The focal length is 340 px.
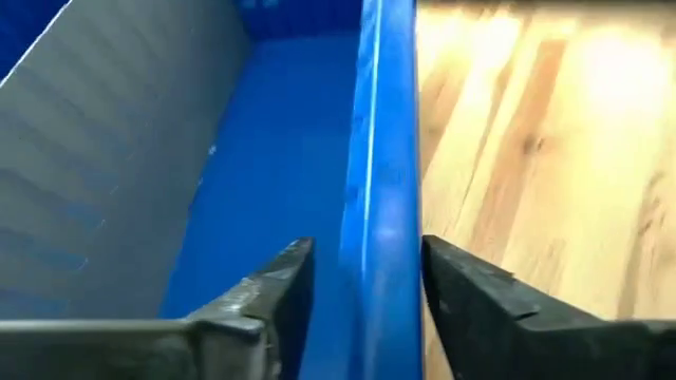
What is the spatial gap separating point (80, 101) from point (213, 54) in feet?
0.42

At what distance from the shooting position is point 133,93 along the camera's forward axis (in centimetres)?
21.4

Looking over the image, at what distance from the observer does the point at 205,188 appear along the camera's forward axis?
26.4 cm

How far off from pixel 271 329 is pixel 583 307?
0.28 meters

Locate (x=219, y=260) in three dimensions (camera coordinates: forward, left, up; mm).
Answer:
(229, 81, -45)

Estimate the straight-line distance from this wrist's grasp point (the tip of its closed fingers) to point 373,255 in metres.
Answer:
0.01

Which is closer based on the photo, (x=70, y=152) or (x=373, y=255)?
(x=373, y=255)

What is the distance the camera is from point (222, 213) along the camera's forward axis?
249 millimetres

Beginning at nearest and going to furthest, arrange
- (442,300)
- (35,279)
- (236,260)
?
(442,300), (35,279), (236,260)

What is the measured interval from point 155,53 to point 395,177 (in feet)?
0.68

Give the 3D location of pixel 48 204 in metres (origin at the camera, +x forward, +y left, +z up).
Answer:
(0.167, 0.145, -0.006)

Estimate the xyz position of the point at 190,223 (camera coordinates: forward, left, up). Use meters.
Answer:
(0.251, 0.110, -0.022)

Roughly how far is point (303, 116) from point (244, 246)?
11.6 centimetres

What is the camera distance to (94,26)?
0.19m

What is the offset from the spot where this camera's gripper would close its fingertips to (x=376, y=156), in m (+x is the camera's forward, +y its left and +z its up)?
(0.005, -0.002, 0.031)

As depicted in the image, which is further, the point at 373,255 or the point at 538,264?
the point at 538,264

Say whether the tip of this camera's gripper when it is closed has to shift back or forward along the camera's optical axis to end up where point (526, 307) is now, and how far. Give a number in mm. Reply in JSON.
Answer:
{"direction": "back", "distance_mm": 48}

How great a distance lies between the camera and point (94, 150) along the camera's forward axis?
190 millimetres

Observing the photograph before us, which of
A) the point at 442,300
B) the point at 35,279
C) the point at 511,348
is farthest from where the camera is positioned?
the point at 35,279

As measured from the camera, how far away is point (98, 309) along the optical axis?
0.18 metres

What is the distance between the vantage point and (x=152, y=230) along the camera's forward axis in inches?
8.83

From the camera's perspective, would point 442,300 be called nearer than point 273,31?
Yes

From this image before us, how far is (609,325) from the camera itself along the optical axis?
4.1 cm

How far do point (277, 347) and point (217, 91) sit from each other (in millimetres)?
270

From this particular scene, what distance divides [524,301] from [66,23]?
0.24m

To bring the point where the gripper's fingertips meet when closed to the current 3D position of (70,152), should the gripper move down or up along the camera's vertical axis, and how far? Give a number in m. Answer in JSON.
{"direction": "up", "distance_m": 0.040}

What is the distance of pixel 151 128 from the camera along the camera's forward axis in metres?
0.23
